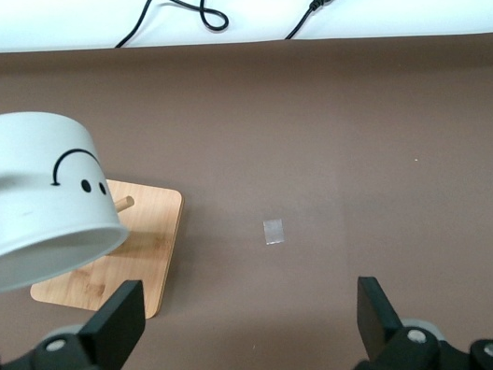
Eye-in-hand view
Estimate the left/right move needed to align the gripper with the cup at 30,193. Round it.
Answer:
Left by 13 cm
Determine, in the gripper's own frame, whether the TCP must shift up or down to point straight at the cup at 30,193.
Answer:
Up
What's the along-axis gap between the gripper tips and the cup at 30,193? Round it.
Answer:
Around 4 cm
